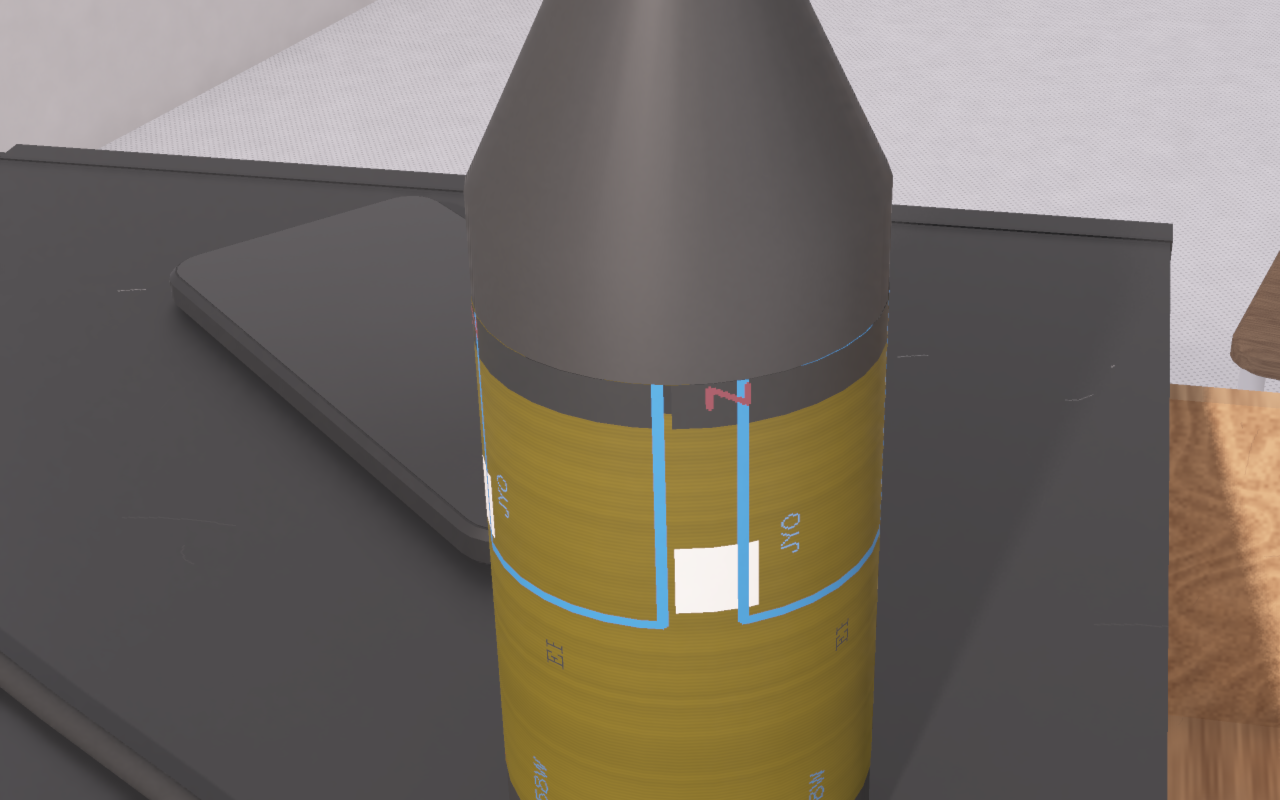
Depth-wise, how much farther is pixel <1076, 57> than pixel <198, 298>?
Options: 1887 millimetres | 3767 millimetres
3767 millimetres
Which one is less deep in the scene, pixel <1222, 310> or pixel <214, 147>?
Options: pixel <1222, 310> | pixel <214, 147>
pixel <1222, 310>
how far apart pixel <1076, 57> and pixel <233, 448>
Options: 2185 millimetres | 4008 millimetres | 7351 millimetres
4008 millimetres
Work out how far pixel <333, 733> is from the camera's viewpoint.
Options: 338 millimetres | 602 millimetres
338 millimetres
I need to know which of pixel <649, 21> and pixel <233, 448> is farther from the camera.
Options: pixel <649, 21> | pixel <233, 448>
pixel <233, 448>
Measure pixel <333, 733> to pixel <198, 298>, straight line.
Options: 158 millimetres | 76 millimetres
158 millimetres
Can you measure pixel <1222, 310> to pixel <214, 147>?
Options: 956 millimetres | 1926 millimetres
1926 millimetres
